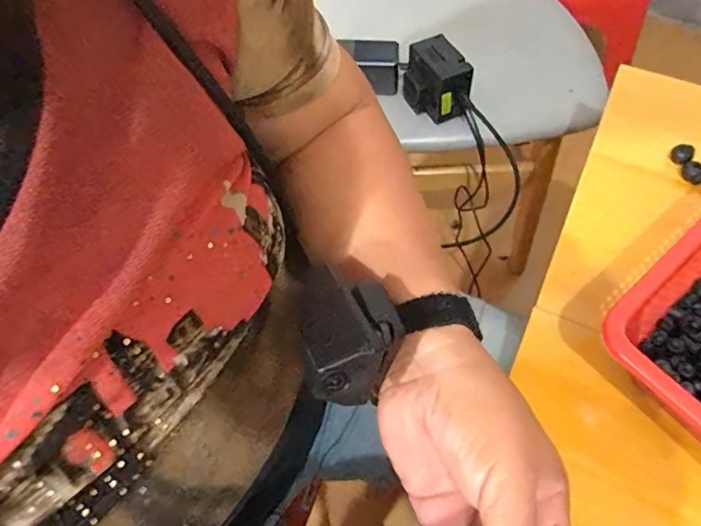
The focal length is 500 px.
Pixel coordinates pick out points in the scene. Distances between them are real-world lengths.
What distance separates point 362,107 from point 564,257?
199 mm

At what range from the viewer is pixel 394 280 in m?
0.255

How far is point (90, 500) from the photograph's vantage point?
0.725 feet

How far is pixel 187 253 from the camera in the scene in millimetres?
214

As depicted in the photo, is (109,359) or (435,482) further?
(435,482)

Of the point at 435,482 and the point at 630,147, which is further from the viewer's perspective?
the point at 630,147

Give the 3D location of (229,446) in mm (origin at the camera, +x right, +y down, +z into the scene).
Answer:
(-58, 89, 254)

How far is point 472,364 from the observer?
226 mm

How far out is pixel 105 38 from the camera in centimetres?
16.6

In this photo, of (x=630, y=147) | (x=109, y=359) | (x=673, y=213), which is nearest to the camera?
(x=109, y=359)

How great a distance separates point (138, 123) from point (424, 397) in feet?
0.525

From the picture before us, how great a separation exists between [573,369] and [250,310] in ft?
0.741

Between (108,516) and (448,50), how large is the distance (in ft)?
1.770

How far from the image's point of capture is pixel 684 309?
317 millimetres

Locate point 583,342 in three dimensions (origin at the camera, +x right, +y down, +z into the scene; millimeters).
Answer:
(166, 56, 346)

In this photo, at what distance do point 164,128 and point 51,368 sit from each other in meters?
0.090

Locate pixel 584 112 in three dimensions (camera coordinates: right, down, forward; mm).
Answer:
(295, -188, 597)

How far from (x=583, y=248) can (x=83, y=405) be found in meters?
0.346

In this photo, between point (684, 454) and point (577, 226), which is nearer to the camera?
point (684, 454)

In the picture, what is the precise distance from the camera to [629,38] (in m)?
0.980

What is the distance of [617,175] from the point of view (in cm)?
41.7

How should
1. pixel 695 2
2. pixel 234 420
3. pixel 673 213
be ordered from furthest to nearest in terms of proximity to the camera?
pixel 695 2, pixel 673 213, pixel 234 420

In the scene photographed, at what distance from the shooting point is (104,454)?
0.212 metres
